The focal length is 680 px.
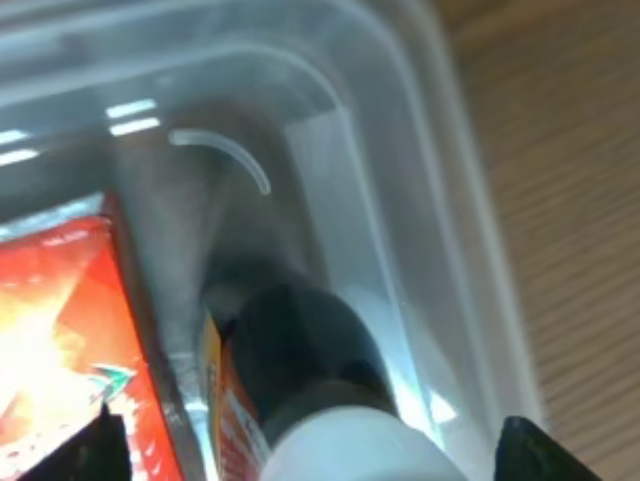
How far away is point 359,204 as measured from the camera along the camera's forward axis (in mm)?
203

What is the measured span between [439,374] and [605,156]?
87 millimetres

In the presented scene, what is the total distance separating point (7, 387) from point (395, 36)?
14.0cm

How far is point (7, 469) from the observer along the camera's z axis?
15.4 centimetres

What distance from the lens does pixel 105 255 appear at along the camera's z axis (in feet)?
0.515

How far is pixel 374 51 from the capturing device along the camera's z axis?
20.0cm

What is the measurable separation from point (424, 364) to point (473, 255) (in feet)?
0.121

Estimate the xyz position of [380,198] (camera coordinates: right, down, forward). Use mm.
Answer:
(18, -13, 204)

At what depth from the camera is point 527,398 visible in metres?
0.219

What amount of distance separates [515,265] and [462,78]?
60mm

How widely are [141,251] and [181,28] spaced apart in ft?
0.208

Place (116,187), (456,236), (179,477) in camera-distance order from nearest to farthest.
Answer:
1. (179,477)
2. (116,187)
3. (456,236)

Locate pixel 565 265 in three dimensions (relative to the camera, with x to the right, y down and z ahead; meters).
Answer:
(0.078, 0.008, 0.217)

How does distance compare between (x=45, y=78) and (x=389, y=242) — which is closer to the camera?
(x=45, y=78)

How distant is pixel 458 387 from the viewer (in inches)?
8.42

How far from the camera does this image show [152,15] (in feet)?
0.613

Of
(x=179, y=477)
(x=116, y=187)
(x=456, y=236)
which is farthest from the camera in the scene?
(x=456, y=236)

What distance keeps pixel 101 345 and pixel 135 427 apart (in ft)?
0.069

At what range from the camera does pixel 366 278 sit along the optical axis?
0.672ft

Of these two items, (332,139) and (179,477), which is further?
(332,139)

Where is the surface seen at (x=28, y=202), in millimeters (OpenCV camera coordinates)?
(-79, -10, 184)

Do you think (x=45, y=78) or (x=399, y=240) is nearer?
(x=45, y=78)

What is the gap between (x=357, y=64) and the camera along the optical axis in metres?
0.199
